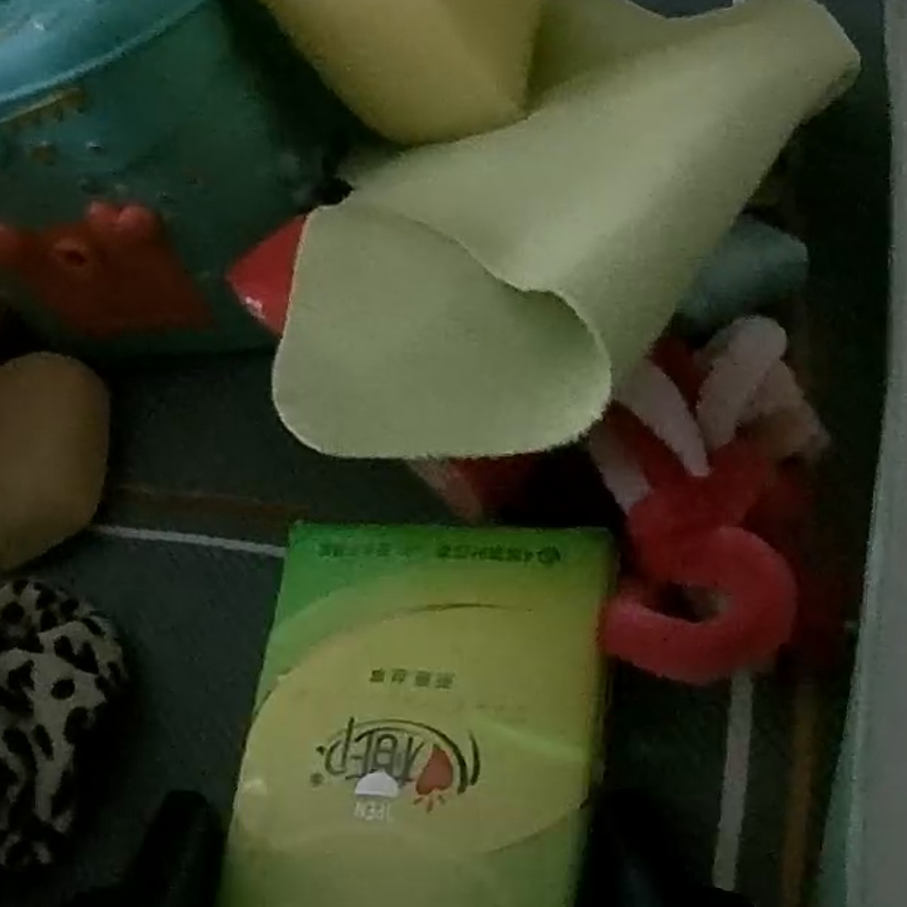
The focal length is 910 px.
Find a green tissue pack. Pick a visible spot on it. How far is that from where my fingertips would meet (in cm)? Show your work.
Where the fingertips would meet: at (398, 825), depth ≈ 12.9 cm
Green tissue pack: at (424, 730), depth ≈ 10.6 cm
Ahead = object depth - fingertip depth = 10.6 - 12.9 = -2.3 cm
Right of the fingertips ≈ 0.3 cm
Down from the fingertips ≈ -1.8 cm
Total distance = √(ahead² + right² + down²) = √((-2.3)² + 0.3² + (-1.8)²) = 2.9 cm
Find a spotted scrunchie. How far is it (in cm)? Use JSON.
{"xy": [0, 802], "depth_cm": 11.6}
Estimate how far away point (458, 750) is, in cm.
10.4
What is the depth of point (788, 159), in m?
0.150
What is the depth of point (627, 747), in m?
0.111
